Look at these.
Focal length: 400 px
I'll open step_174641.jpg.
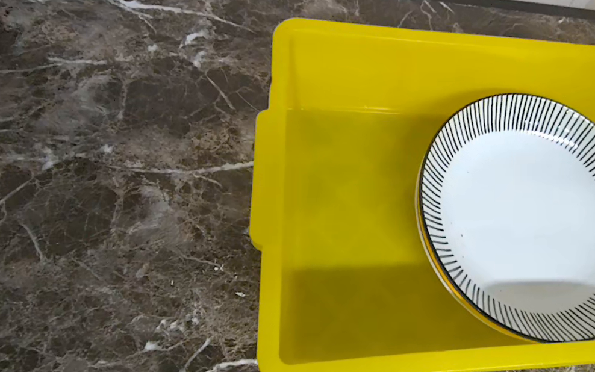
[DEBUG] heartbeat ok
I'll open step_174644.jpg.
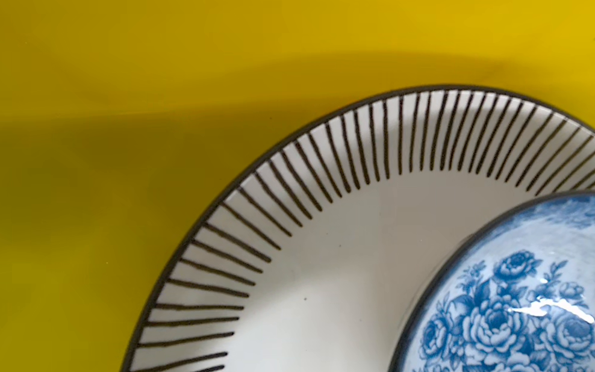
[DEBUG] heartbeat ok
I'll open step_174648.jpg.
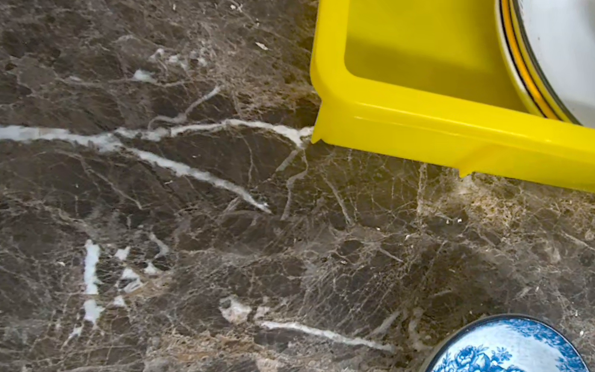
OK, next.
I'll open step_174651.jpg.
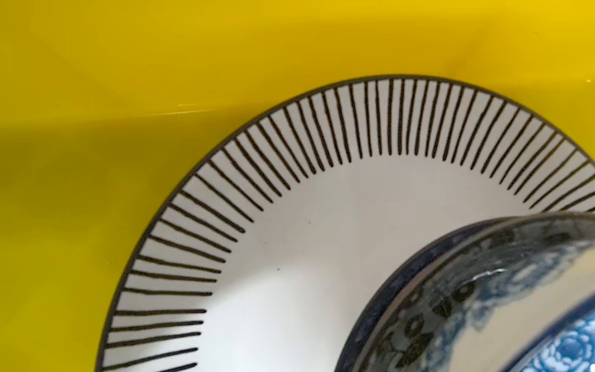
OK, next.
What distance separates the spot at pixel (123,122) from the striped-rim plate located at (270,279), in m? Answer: 0.097 m
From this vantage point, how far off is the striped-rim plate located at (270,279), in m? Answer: 0.160 m
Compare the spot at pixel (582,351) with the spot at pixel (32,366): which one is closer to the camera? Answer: The spot at pixel (582,351)
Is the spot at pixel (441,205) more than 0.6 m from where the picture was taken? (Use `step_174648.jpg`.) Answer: No
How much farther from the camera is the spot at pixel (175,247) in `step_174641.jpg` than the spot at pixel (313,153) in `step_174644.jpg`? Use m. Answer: 0.236 m
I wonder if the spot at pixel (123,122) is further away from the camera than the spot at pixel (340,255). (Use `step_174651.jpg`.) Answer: Yes
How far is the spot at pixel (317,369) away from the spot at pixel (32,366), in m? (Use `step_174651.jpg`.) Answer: 0.119 m
